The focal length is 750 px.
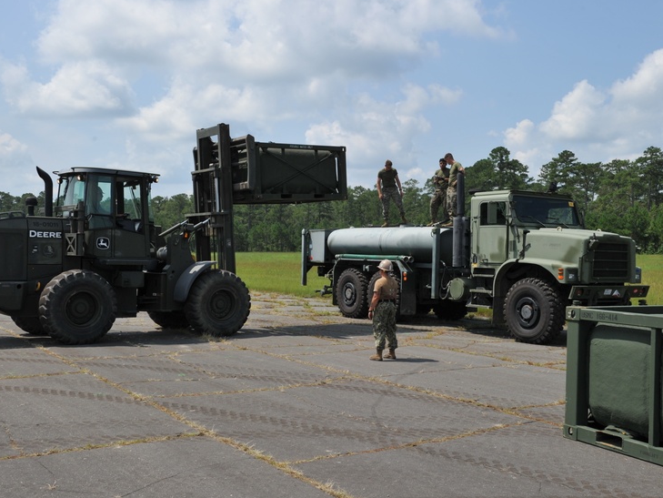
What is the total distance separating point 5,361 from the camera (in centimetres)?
1104

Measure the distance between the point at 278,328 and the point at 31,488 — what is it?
1109cm

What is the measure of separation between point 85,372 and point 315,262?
34.2 ft

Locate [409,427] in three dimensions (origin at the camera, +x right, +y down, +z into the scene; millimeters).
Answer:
(737, 1679, 7040)

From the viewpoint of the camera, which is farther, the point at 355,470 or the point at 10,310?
the point at 10,310

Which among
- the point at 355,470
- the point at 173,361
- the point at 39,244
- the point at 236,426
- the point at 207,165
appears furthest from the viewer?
the point at 207,165

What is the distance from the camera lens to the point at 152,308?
14371 mm

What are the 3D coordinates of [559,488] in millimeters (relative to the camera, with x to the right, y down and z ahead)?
(1612, 1690, 5238)

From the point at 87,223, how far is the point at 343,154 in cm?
556

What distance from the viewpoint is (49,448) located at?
20.6 ft

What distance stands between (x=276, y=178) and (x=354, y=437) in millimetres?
9518

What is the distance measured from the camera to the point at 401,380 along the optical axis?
379 inches

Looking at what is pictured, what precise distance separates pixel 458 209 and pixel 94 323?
7462 millimetres

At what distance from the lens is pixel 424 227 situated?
54.8ft

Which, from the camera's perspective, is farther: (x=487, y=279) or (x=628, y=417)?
(x=487, y=279)

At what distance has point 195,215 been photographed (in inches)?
618

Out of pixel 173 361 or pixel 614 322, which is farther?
pixel 173 361

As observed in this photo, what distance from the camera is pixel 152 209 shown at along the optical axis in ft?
47.2

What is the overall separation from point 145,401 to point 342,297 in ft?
35.4

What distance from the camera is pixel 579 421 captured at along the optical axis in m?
6.51

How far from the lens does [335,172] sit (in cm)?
1609

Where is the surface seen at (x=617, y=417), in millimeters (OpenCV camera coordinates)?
(2364, 1389, 6109)

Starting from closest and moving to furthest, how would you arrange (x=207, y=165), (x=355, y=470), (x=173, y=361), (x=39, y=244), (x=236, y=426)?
(x=355, y=470)
(x=236, y=426)
(x=173, y=361)
(x=39, y=244)
(x=207, y=165)
